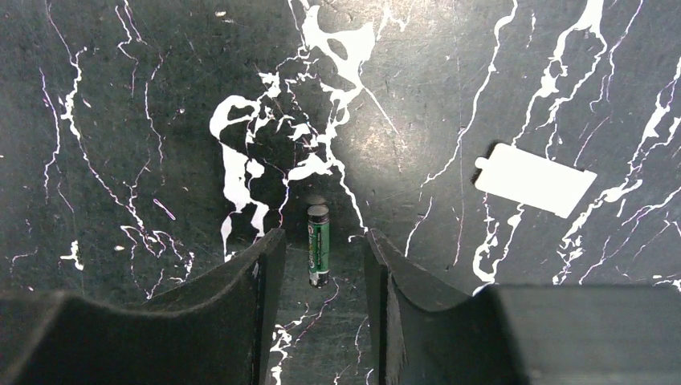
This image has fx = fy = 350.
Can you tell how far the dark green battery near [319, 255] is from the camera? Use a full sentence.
The camera is separated from the dark green battery near [319, 255] by 0.17 m.

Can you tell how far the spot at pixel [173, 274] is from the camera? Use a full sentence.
The camera is separated from the spot at pixel [173, 274] by 0.17 m.

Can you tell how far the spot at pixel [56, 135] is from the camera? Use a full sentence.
The camera is separated from the spot at pixel [56, 135] by 0.13 m.

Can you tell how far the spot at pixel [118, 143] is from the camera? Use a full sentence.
The camera is separated from the spot at pixel [118, 143] by 0.14 m.

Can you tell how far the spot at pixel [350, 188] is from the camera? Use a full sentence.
The camera is separated from the spot at pixel [350, 188] by 0.16 m.

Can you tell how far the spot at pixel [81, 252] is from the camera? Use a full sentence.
The camera is separated from the spot at pixel [81, 252] by 0.16 m.

